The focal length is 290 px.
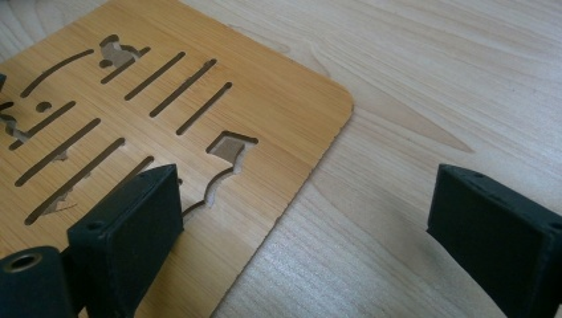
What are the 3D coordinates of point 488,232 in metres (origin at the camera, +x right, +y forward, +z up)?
(0.050, 0.069, -0.018)

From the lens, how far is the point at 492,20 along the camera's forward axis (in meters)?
0.171

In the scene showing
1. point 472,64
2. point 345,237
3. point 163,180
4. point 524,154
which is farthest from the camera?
point 472,64

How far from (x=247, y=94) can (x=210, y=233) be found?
62mm

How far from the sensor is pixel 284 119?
0.404ft

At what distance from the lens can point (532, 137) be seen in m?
0.131

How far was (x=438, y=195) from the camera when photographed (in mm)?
85

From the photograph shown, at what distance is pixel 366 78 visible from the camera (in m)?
0.141

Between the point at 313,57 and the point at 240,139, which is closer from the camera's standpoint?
the point at 240,139

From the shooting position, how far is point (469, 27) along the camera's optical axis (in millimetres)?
167

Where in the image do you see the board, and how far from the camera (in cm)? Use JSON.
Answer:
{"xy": [265, 105], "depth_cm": 12.6}

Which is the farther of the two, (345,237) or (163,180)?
(345,237)

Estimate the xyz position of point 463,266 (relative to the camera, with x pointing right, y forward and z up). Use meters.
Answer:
(0.050, 0.078, -0.030)

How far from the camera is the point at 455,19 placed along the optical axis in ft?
0.556

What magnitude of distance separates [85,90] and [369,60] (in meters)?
0.134

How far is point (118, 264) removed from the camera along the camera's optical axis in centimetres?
5.5

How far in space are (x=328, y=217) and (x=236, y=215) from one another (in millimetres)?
34

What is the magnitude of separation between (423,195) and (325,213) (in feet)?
0.134
